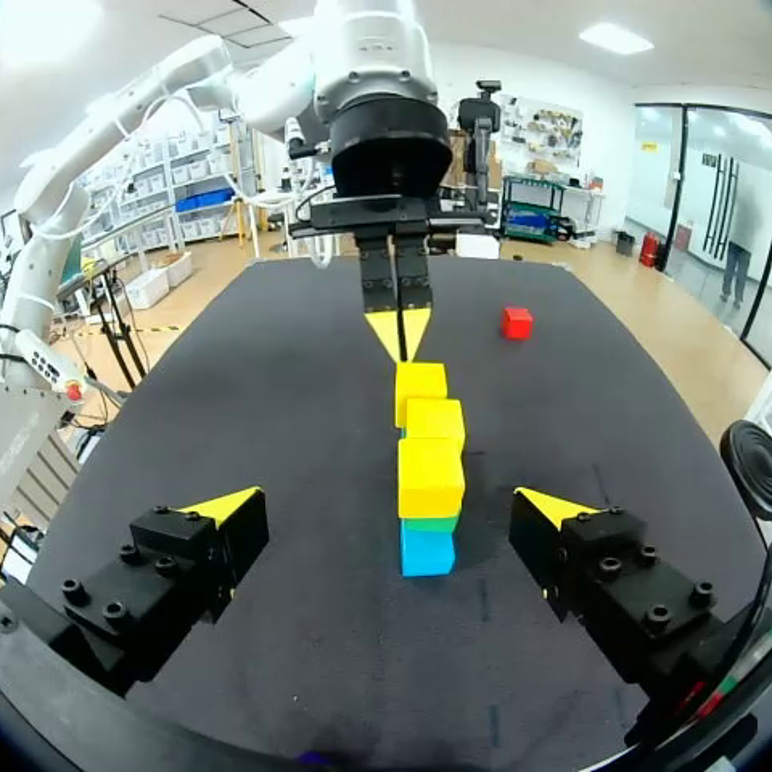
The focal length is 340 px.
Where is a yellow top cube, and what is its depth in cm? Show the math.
Location: (431, 418)
Endpoints: (405, 423), (463, 426)
Size in the image = √((463 - 405)² + (426 - 423)²) = 58 px
Actual size ≈ 3.1 cm
Depth = focal length × actual size / size in the image = 340 × 3.1 / 58 = 18.2 cm
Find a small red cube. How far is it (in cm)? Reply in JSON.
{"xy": [517, 322], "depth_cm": 40.3}
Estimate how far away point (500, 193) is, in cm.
337.6
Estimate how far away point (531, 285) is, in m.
0.557
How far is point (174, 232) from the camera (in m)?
3.581
